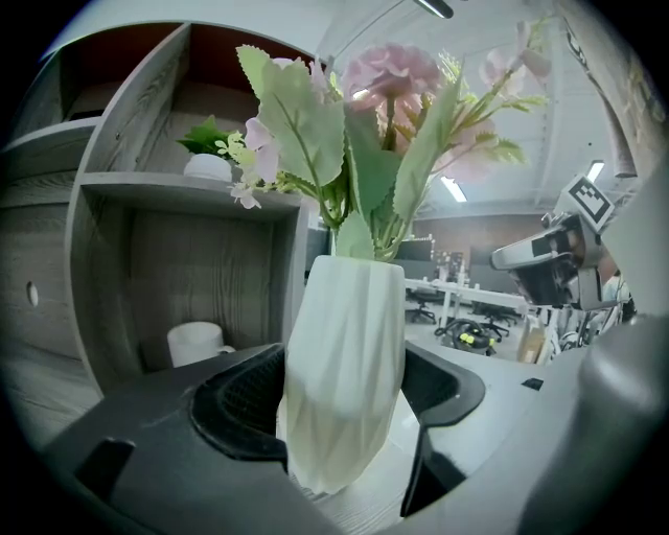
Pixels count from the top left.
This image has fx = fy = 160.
I'm trying to figure out how much farther back the small potted plant at (x=207, y=156) is than the white faceted vase at (x=344, y=365). Any idea? (Unit: meters) Just the number. -> 0.058
Order the point at (x=225, y=207) and the point at (x=318, y=175) by distance to the camera: which is closest? -> point at (x=318, y=175)
Tell me how far into the scene the point at (x=225, y=266) sits, measured from the camera. (Unit: meters) Just the number. -> 0.231
How far away does the point at (x=383, y=183) sit from the point where this was shot? (Unit: meters) Just the number. -> 0.082
